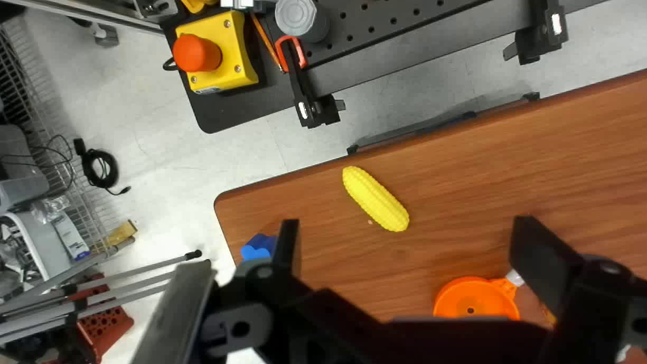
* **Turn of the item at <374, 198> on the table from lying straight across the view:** 42°
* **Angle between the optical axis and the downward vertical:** 20°
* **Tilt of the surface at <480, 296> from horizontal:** 7°
